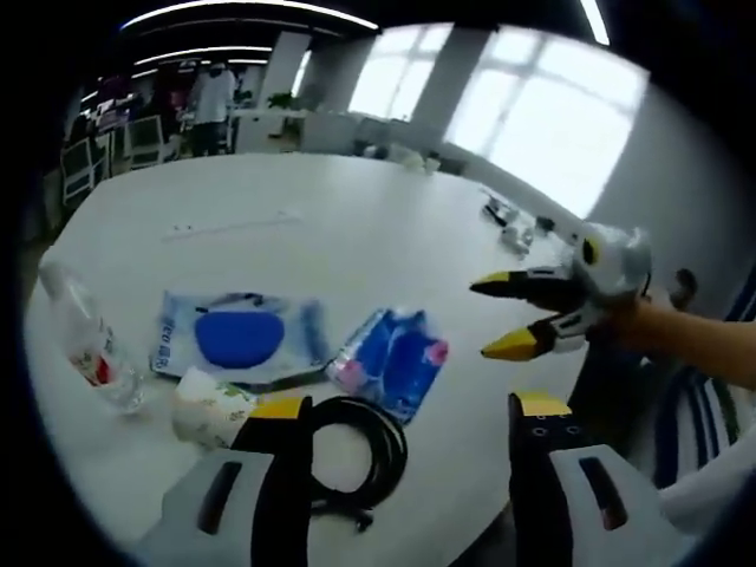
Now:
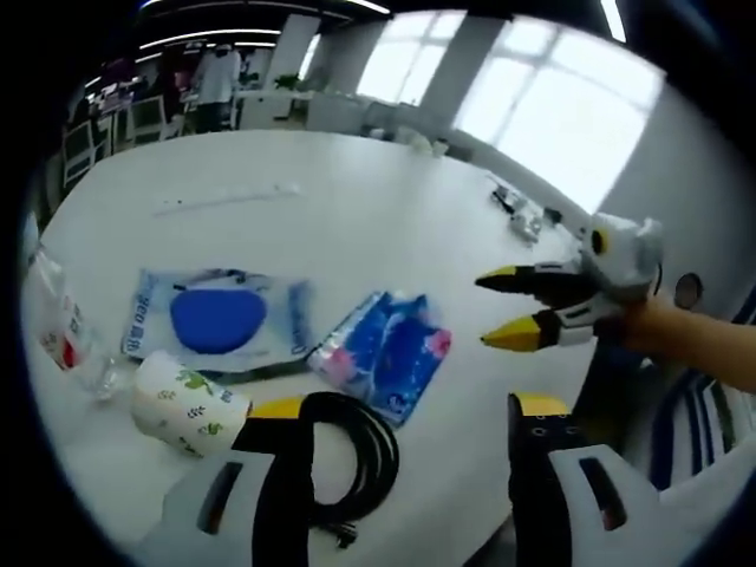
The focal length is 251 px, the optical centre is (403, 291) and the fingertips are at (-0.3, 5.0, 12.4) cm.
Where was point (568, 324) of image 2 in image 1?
[562, 334]
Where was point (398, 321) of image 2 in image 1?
[400, 335]
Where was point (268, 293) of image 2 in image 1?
[286, 314]
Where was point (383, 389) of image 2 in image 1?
[391, 392]
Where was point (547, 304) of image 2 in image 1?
[540, 307]
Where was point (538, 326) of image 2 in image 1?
[534, 338]
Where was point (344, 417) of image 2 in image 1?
[357, 417]
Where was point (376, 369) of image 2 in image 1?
[384, 375]
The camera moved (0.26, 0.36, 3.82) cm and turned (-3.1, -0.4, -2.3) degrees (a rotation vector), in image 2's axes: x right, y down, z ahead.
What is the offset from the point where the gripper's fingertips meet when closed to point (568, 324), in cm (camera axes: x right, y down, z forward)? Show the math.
Match in image 1: (562, 334)
Lens distortion: too large to triangulate
Estimated depth ≈ 16.9 cm
Right of the camera ≈ 13.3 cm
Down from the camera ≈ 2.6 cm
Offset = (right, down, depth) - fingertips = (13.3, 2.6, 16.9) - (-0.3, 5.0, 12.4) = (13.6, -2.4, 4.5) cm
Would closing now pinch that exact spot? no
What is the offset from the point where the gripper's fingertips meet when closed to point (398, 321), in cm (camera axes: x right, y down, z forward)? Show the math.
Match in image 1: (400, 335)
Lens distortion: small
With the camera's turn undone = (400, 335) rotated by (3.1, 0.4, 2.3) degrees = (400, 321)
Parallax in x = 400 - 398 = 2 px, too small to triangulate
Estimated depth ≈ 25.6 cm
Right of the camera = (x - centre x) · depth / focal length = (398 - 403) · 25.6 / 251 = -0.5 cm
Down from the camera = (y - centre y) · depth / focal length = (321 - 291) · 25.6 / 251 = 3.1 cm
Offset = (right, down, depth) - fingertips = (-0.5, 3.1, 25.6) - (-0.3, 5.0, 12.4) = (-0.2, -1.9, 13.2) cm
Would closing now pinch that exact spot? no
